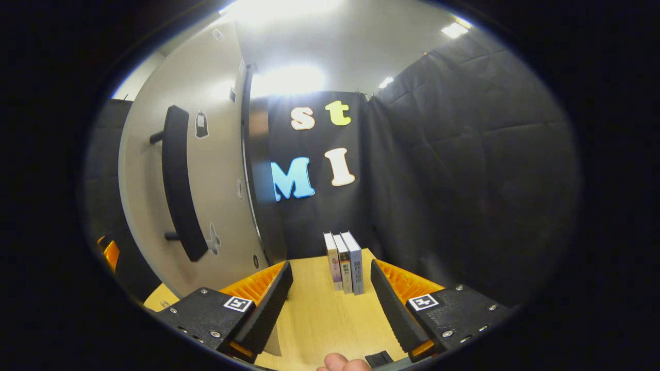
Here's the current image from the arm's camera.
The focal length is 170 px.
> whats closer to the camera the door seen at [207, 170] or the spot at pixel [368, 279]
The door seen at [207, 170] is closest.
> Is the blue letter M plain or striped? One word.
Plain
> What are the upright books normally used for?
Reading
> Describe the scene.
A fisheye view shows two gripper jaws with orange parts over a light wooden surface, where a few books stand upright. A large pale panel with a dark handle is on the left, and colorful letters hang on a black backdrop behind. Bright lights shine from above, and fingertips are visible at the bottom edge.
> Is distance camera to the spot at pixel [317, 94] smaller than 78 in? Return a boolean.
True
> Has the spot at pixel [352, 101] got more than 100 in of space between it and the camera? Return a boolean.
False
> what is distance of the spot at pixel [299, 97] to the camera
Looks like 45.7 in.
